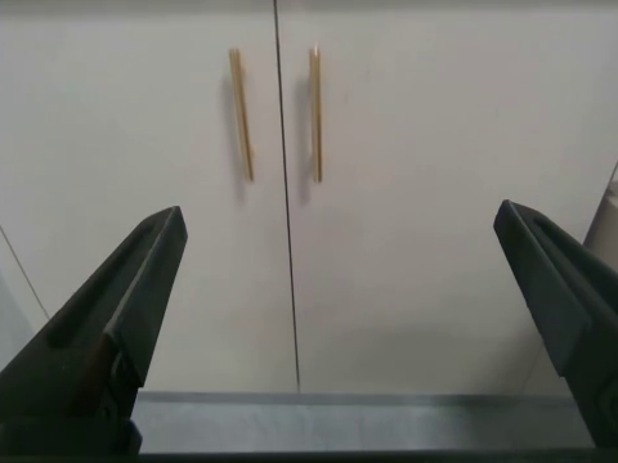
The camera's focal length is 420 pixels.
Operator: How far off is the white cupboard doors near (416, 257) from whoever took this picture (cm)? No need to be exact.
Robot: Looks like 58 cm.
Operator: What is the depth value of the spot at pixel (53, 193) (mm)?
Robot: It's roughly 533 mm from the lens.
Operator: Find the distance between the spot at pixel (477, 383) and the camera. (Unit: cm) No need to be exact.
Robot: Its depth is about 72 cm.
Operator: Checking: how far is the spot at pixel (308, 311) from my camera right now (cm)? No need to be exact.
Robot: It's roughly 64 cm from the lens.
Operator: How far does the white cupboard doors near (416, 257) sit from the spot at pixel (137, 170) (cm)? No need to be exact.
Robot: Estimated: 39 cm.
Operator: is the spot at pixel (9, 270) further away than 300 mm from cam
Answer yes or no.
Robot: yes
